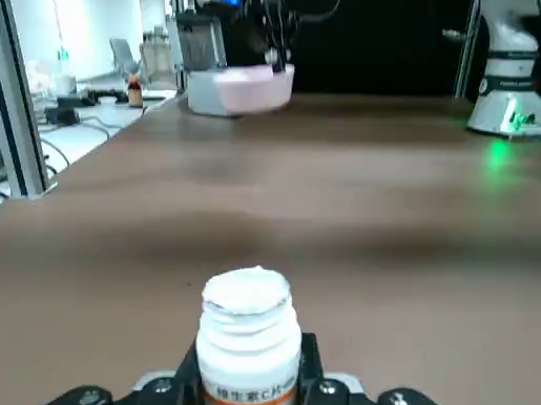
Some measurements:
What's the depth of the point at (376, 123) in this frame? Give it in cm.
117.4 cm
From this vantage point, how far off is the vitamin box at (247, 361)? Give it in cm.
11.6 cm
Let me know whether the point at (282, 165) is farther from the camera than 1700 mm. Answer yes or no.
no
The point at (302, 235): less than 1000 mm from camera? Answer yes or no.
yes
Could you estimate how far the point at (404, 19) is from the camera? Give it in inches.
64.3 in
